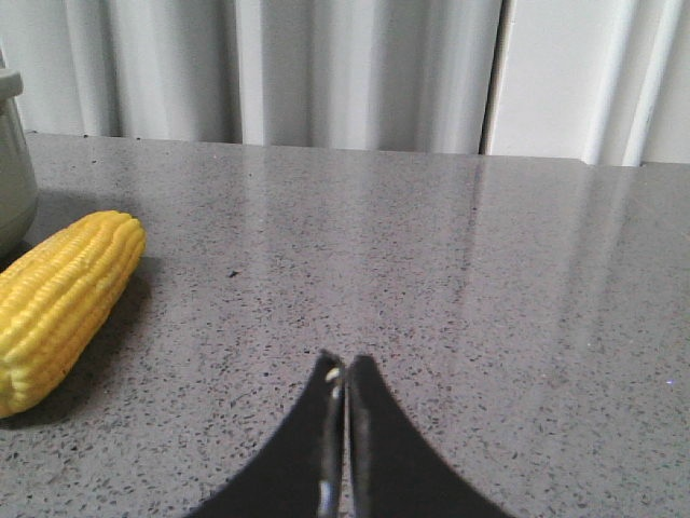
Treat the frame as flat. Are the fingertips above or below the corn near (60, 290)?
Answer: Below.
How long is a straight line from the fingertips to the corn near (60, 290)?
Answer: Approximately 0.178 m.
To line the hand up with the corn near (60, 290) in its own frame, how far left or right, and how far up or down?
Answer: 0.128 m left, 0.031 m down.
